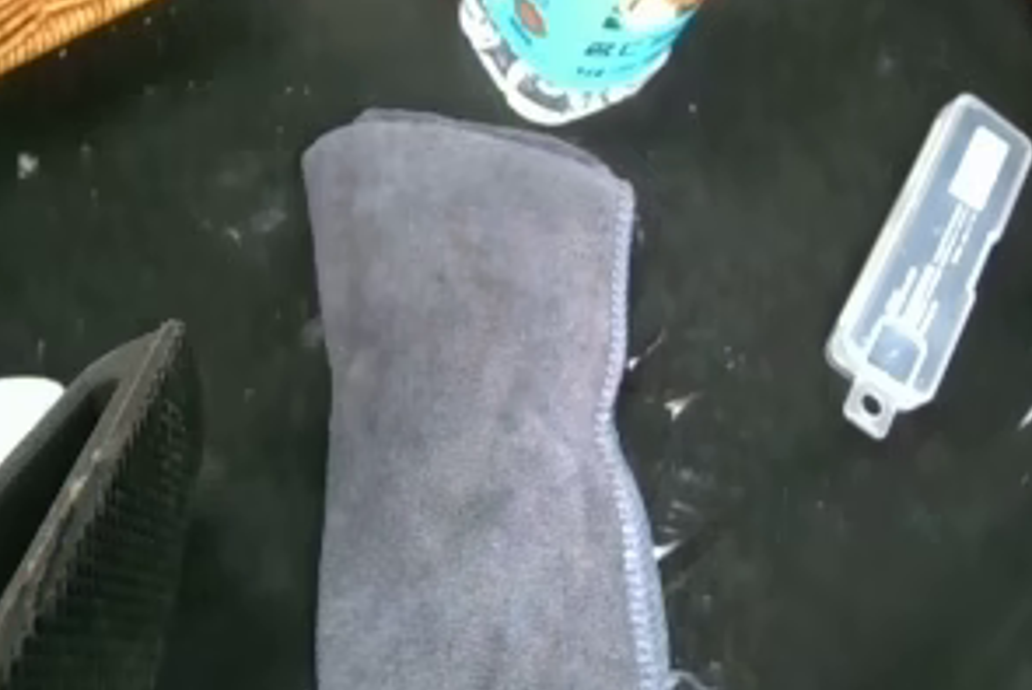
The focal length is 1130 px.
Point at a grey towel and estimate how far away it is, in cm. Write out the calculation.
Location: (491, 611)
Opposite edges: (329, 467), (619, 453)
Apparent size = √((619 - 329)² + (467 - 453)²) = 290 px
True size ≈ 7.7 cm
Depth = focal length × true size / apparent size = 1130 × 7.7 / 290 = 30.0 cm
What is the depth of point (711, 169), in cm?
37.3
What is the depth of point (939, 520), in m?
0.354
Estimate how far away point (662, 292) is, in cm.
35.1
